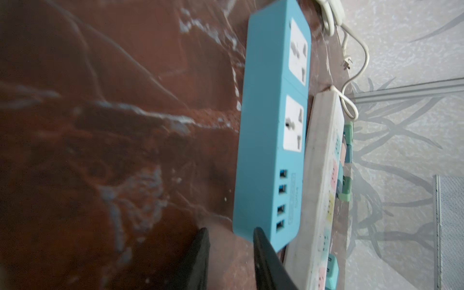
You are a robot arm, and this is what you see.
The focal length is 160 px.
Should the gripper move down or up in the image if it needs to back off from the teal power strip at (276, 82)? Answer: Down
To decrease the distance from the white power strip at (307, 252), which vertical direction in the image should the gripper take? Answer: Down
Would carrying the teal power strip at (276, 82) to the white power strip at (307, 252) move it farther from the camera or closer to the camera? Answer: Farther
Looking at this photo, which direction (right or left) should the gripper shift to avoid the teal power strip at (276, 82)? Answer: Left
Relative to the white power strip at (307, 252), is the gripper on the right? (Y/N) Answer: N
